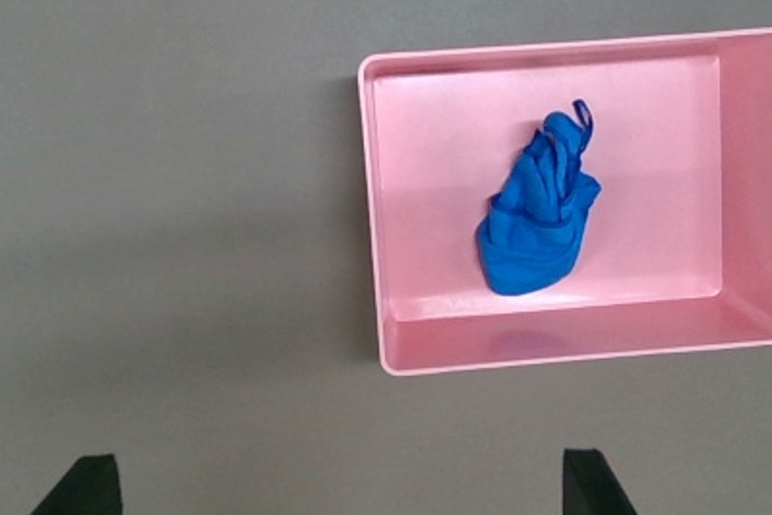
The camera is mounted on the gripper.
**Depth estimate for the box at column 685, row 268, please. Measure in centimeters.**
66.2cm

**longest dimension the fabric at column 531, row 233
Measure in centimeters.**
17.3cm

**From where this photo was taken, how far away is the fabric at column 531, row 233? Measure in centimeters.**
62.9cm

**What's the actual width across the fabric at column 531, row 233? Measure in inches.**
2.8in

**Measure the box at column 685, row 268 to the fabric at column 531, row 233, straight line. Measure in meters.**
0.151m

